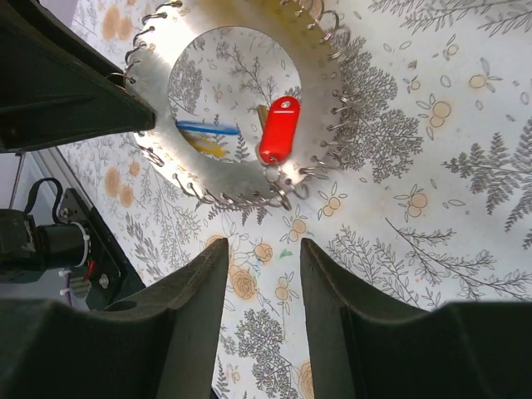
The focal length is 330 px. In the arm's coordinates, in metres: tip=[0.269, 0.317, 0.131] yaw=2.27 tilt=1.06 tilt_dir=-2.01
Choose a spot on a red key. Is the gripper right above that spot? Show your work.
Red key: at (283, 114)
Spot straight below the gripper: (357, 234)
Error right in the picture ≈ -0.026 m
Error up in the picture ≈ 0.079 m
Picture right, in the arm's axes = (cos(yaw), sin(yaw)) = (cos(2.27), sin(2.27)) = (-0.644, 0.765)
Picture up, in the arm's axes = (-sin(yaw), cos(yaw)) = (-0.765, -0.644)
Move = error right × picture right + error up × picture up = -0.026 × (-0.644, 0.765) + 0.079 × (-0.765, -0.644) = (-0.044, -0.071) m
Goal = tip + move = (0.269, 0.317) + (-0.044, -0.071) = (0.225, 0.246) m
Length of the move = √((-0.044)² + (-0.071)²) = 0.084 m
Lined up (within 0.02 m)? 0.084 ≥ 0.02, so no
